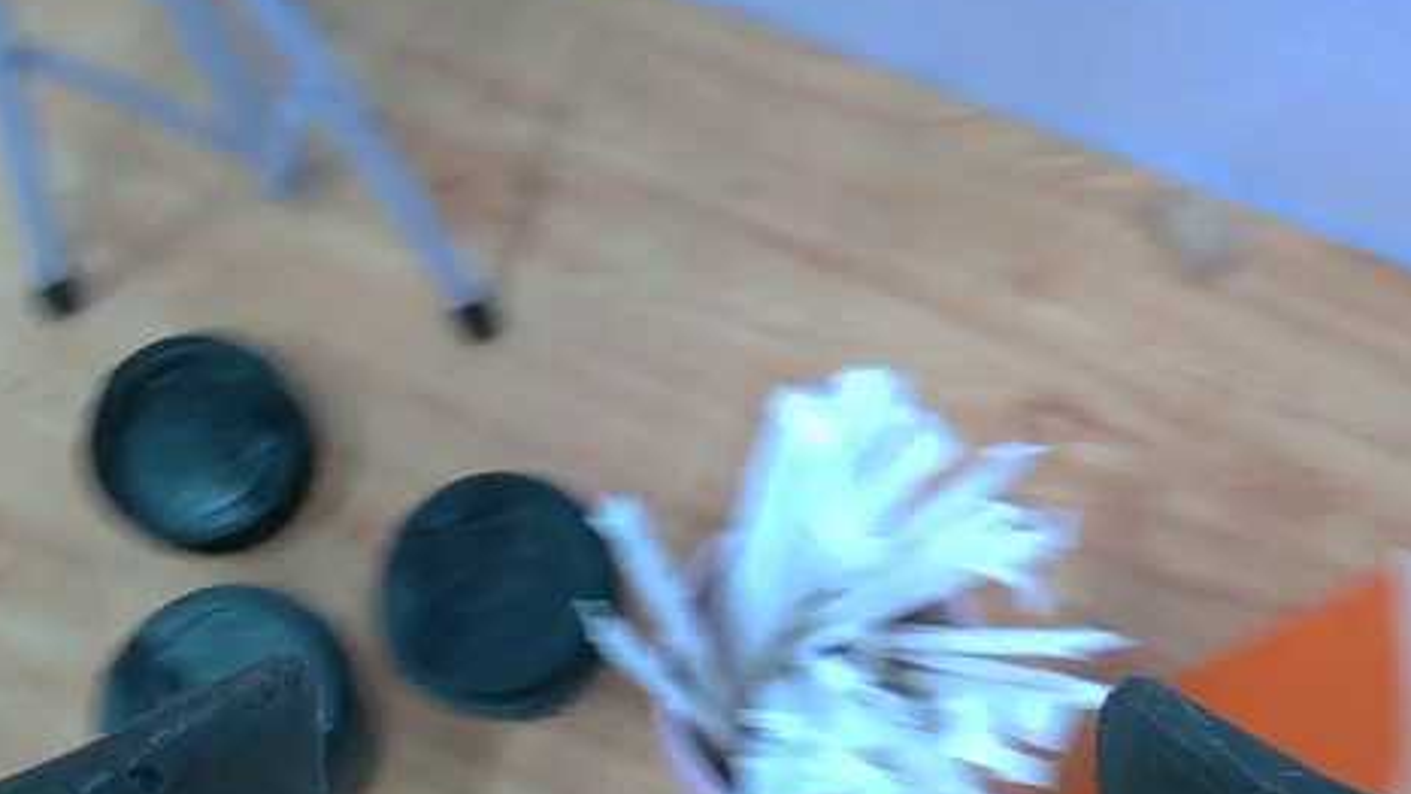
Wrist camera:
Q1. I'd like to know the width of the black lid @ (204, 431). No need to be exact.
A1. 96 millimetres

